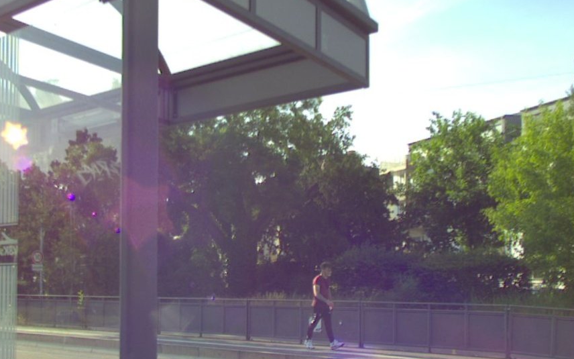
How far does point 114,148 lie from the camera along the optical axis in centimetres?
192

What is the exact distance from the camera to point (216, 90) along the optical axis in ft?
13.9

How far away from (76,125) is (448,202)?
2860 cm

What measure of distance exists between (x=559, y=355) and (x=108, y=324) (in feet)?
36.8

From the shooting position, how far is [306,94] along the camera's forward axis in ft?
12.7

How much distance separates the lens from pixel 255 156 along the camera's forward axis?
29.1m

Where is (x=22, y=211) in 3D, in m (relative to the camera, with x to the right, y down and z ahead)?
(-1.00, 0.11, 2.43)

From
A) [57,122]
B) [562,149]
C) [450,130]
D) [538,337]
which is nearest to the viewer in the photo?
[57,122]

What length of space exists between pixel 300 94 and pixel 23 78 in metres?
1.74

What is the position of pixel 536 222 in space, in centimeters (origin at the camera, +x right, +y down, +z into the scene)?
(839, 152, 2497)

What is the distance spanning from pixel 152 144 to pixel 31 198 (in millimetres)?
680

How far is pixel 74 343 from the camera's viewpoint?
14.7 metres

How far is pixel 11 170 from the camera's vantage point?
2438mm

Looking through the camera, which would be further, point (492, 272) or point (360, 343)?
point (492, 272)

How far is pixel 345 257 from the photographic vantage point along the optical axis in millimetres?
28179

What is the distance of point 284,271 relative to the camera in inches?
1327

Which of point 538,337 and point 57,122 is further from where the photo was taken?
point 538,337

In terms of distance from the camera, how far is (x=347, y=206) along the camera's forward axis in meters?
32.9

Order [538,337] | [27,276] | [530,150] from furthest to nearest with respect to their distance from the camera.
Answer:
1. [530,150]
2. [538,337]
3. [27,276]

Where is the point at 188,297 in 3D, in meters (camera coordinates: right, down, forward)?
(-4.66, 5.40, 31.06)

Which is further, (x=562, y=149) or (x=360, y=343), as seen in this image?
(x=562, y=149)

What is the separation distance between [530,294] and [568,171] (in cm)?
417

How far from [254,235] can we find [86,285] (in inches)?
334
